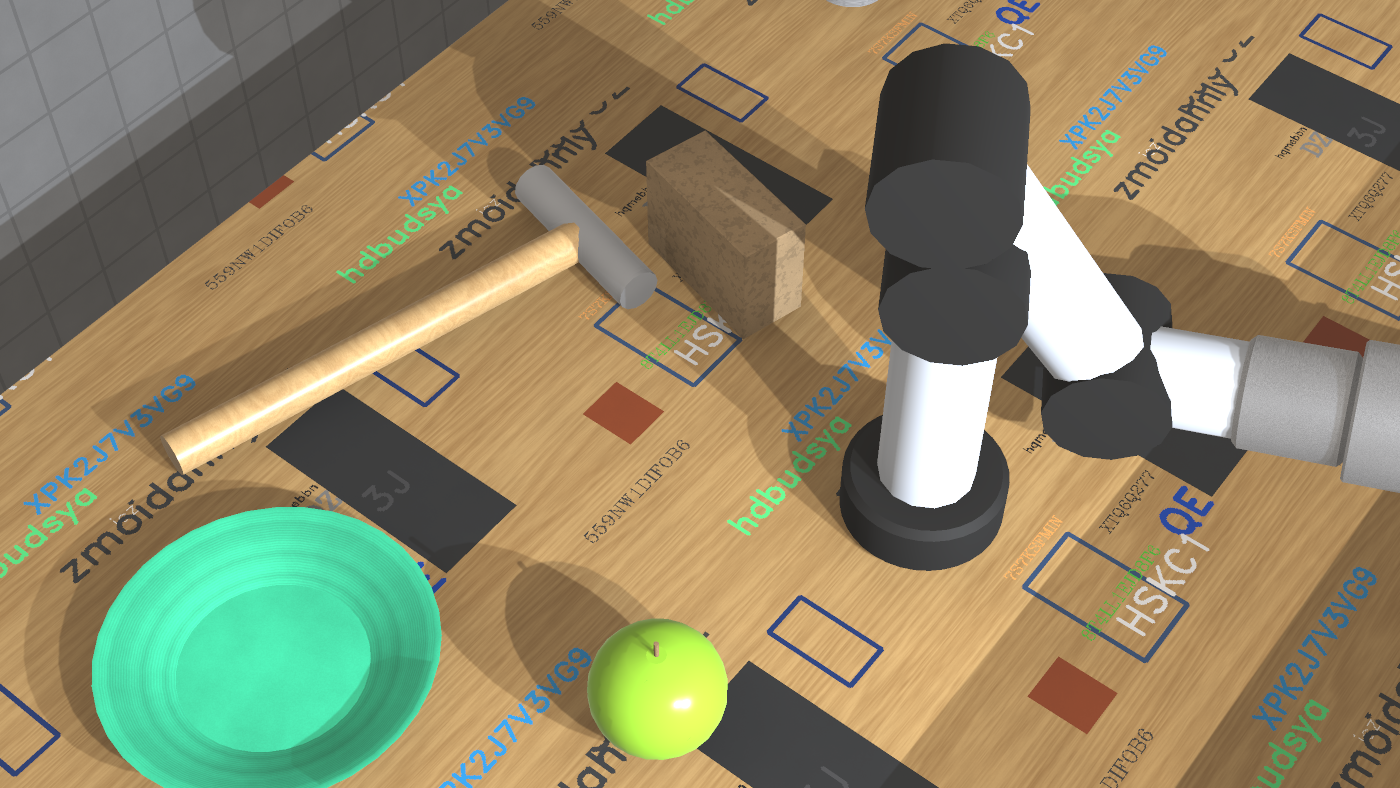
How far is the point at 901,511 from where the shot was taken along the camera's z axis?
1032 mm

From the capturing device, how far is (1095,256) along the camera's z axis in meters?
1.193

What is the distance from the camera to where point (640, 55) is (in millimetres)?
1305

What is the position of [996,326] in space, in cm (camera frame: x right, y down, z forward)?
(13.4, -3.1, 90.1)

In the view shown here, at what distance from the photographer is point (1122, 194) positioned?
1.225 meters

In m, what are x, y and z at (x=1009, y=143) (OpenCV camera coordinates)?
(0.132, -0.107, 0.847)

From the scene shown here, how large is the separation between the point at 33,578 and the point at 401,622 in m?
0.202

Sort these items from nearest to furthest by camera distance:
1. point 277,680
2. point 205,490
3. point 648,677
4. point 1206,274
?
point 648,677 < point 277,680 < point 205,490 < point 1206,274

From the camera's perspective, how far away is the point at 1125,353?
101.0cm

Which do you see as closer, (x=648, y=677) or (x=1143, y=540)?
(x=648, y=677)

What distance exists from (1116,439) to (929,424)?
125 millimetres

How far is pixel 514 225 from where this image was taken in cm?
120.8

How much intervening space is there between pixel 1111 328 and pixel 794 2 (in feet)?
1.450

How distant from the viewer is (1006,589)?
104.4cm

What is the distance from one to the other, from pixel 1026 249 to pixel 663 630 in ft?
0.821

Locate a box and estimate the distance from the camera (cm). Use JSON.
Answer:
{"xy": [725, 233], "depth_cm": 110.7}

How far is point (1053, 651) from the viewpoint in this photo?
1.020 metres

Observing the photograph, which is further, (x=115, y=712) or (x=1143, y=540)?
(x=1143, y=540)
